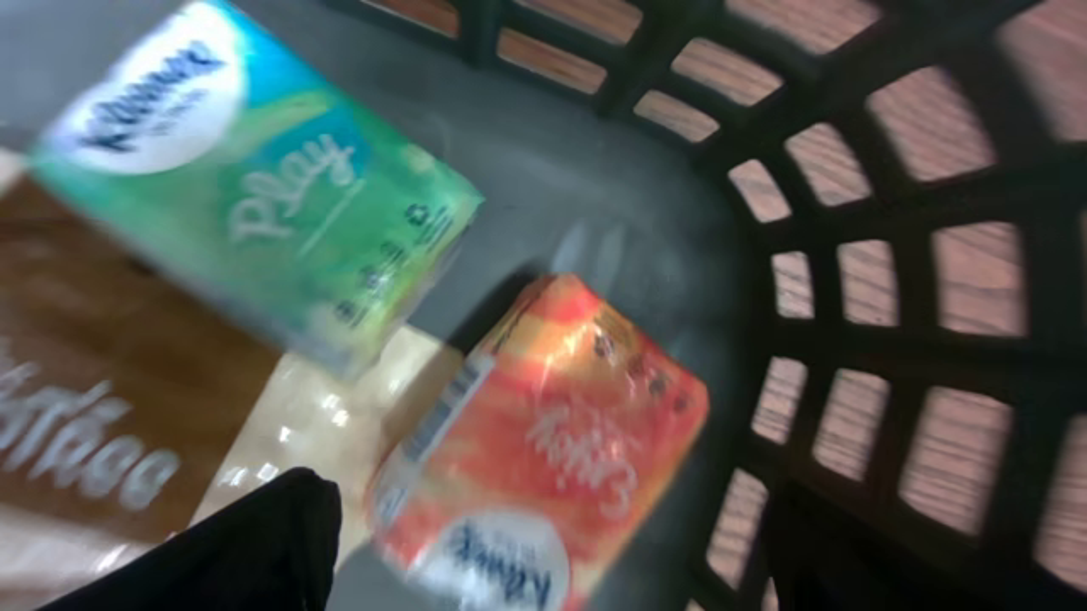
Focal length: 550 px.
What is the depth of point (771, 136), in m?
0.117
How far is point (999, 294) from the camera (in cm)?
20.9
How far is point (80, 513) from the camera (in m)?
0.112
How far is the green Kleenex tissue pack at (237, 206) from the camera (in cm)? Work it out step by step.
True size ≈ 5.2 cm
Endpoints: (179, 284), (328, 86)
Apparent size = √((328 − 179)² + (284 − 86)²) = 248 px
Distance from the camera = focal length × true size / apparent size = 550 × 5.2 / 248 = 11.5 cm
